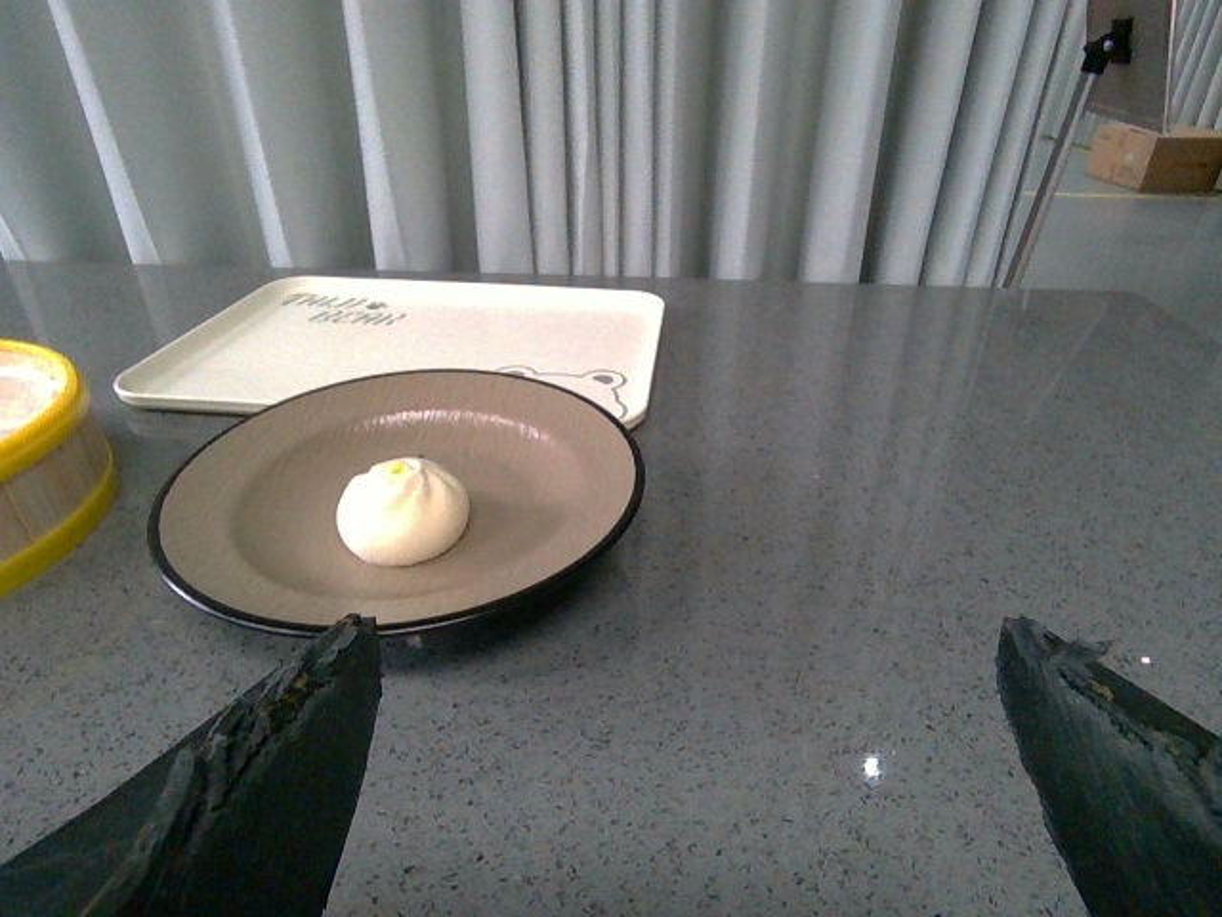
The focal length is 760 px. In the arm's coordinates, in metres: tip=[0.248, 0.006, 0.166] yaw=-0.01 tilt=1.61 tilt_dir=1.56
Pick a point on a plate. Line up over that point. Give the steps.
Plate: pixel (556, 480)
Going straight down, the gripper lands: below the image
Error right in the image ≈ -0.040 m
Error up in the image ≈ 0.265 m
Image right, in the arm's axes = (cos(yaw), sin(yaw)) = (cos(-0.01), sin(-0.01)) = (1.000, -0.010)
Image up, in the arm's axes = (-sin(yaw), cos(yaw)) = (0.010, 1.000)
Move = error right × image right + error up × image up = -0.040 × (1.000, -0.010) + 0.265 × (0.010, 1.000) = (-0.037, 0.265) m
Target = tip + move = (0.248, 0.006) + (-0.037, 0.265) = (0.211, 0.271) m
Length of the move = √((-0.037)² + 0.265²) = 0.268 m
Lined up before the move (within 0.02 m)? 0.268 ≥ 0.02, so no
